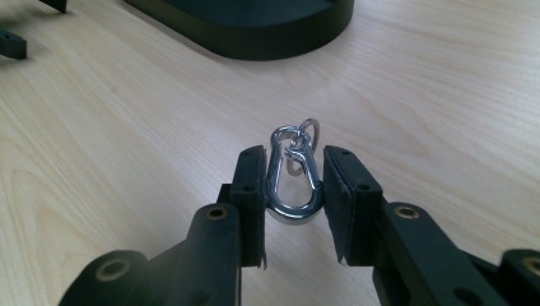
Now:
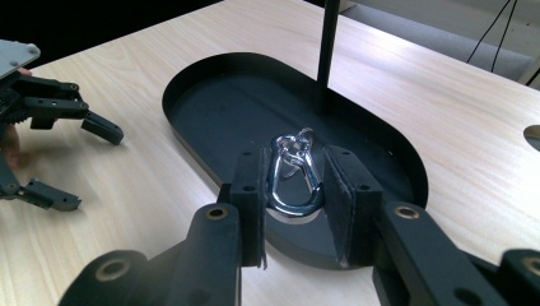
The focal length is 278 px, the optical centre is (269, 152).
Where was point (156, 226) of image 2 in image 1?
[105, 59]
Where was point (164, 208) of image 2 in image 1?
[113, 47]
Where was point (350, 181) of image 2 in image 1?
on the gripper
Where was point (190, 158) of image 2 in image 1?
[137, 12]
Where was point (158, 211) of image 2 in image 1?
[107, 49]
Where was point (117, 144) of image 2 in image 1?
[64, 12]
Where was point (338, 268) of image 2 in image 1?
[275, 53]
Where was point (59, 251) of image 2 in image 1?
[12, 87]
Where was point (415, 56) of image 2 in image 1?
out of view
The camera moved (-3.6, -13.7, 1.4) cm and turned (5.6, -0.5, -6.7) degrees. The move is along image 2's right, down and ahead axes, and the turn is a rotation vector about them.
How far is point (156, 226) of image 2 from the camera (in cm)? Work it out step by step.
Same point in image 1: (105, 59)
Lens distortion: small
Without the rotation = (105, 59) rotated by (-5.6, 0.5, 6.7) degrees = (123, 71)
Disparity in y = 71 - 226 = -155 px
Pixels from centre = 71 - 152 = -81 px
Depth = (focal length * move down - pixels from centre * move ahead) / disparity = (278 * (-13.7) - (-81) * 1.4) / (-155) = (-3808.6 - (-113.4)) / (-155) = -3695.2 / (-155) = 23.8 cm
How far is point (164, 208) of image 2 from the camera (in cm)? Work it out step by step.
Same point in image 1: (113, 47)
Lens distortion: small
Without the rotation = (113, 47) rotated by (-5.6, 0.5, 6.7) degrees = (133, 61)
Disparity in y = 61 - 208 = -147 px
Pixels from centre = 61 - 152 = -91 px
Depth = (focal length * move down - pixels from centre * move ahead) / disparity = (278 * (-13.7) - (-91) * 1.4) / (-147) = (-3808.6 - (-127.4)) / (-147) = -3681.2 / (-147) = 25.0 cm
